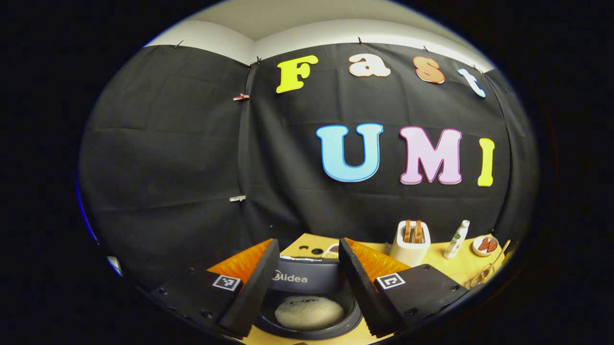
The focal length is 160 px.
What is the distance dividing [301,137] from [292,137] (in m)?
0.053

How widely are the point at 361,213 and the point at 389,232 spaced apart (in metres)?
0.200

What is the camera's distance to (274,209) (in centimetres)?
87.1

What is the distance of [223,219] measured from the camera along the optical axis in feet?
2.577

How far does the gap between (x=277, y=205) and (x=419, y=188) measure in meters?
0.779

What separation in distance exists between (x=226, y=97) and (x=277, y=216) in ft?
3.059

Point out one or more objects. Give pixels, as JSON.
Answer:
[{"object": "dark inner pot", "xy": [309, 312]}]

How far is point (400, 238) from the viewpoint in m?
0.409

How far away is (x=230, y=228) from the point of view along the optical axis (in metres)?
0.821

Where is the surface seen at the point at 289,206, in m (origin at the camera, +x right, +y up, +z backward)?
(-0.100, -0.205, -0.840)

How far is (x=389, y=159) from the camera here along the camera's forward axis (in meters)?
0.644

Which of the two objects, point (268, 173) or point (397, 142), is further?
point (268, 173)

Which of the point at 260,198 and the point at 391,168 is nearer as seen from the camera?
the point at 391,168

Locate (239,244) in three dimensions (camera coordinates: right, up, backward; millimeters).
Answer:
(-454, -533, -859)

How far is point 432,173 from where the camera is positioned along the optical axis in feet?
1.824

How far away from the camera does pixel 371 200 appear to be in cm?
69.2

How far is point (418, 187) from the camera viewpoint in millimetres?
593

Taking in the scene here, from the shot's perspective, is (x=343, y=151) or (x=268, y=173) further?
(x=268, y=173)
